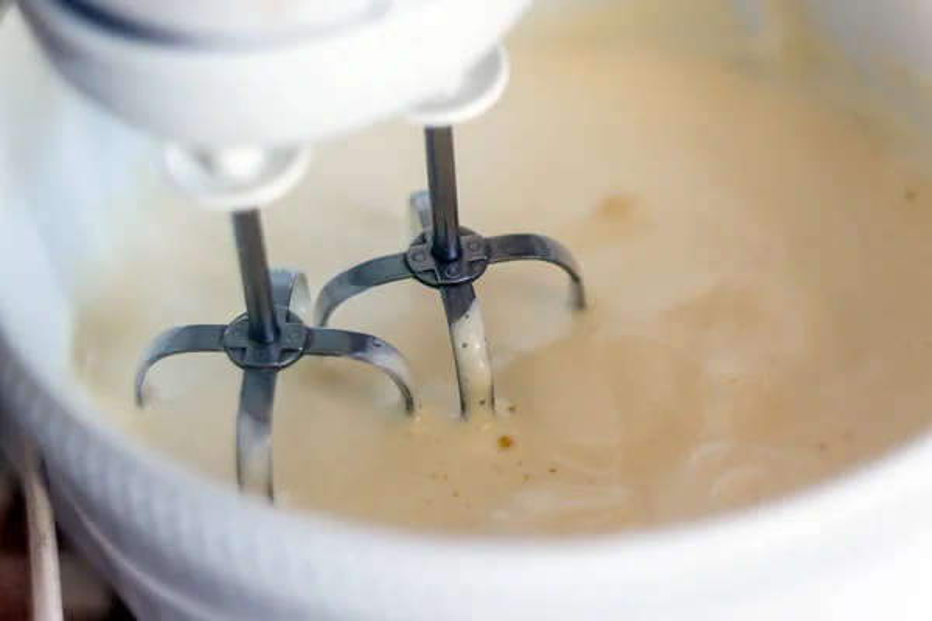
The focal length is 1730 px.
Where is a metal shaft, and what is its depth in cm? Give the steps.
Location: (255, 277)
Edges: (244, 211), (266, 343)
Size in the image = sqrt((266 - 244)**2 + (343 - 211)**2) = 134 px
Real size ~ 2.8 cm
Depth = focal length * real size / size in the image = 1730 * 2.8 / 134 = 36.1 cm
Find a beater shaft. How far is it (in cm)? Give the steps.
Location: (443, 193)
Edges: (438, 128), (448, 261)
Size in the image = sqrt((448 - 438)**2 + (261 - 128)**2) = 133 px
Real size ~ 3.0 cm
Depth = focal length * real size / size in the image = 1730 * 3.0 / 133 = 39.0 cm
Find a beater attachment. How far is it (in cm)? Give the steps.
Location: (269, 350)
Edges: (253, 210), (272, 499)
Size in the image = sqrt((272 - 253)**2 + (499 - 210)**2) = 290 px
Real size ~ 6.4 cm
Depth = focal length * real size / size in the image = 1730 * 6.4 / 290 = 38.2 cm
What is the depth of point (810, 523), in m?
0.302
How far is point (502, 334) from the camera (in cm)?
42.4
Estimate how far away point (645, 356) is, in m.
0.416
